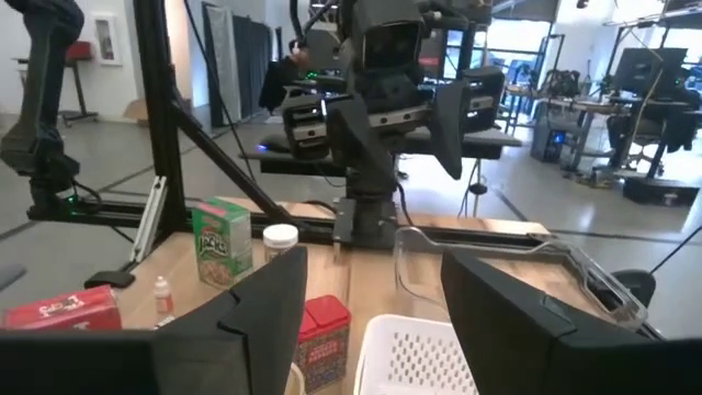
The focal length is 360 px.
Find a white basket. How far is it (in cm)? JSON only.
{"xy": [412, 363], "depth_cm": 36.8}
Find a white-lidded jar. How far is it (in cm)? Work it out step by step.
Pixel: (281, 234)
Edge pixels: (264, 243), (296, 243)
Size in pixels = 296 - 264 = 32 px
Actual size ~ 4.0 cm
Distance = focal length * actual size / size in pixels = 360 * 4.0 / 32 = 45.0 cm
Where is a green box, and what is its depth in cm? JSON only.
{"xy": [221, 217], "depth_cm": 46.7}
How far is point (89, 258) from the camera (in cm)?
204.1
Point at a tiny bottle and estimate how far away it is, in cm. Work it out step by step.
Pixel: (161, 290)
Edge pixels: (159, 275), (166, 315)
Size in pixels = sqrt((166 - 159)**2 + (315 - 275)**2) = 41 px
Actual size ~ 5.4 cm
Distance = focal length * actual size / size in pixels = 360 * 5.4 / 41 = 47.4 cm
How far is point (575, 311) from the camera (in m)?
0.067
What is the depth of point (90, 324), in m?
0.286
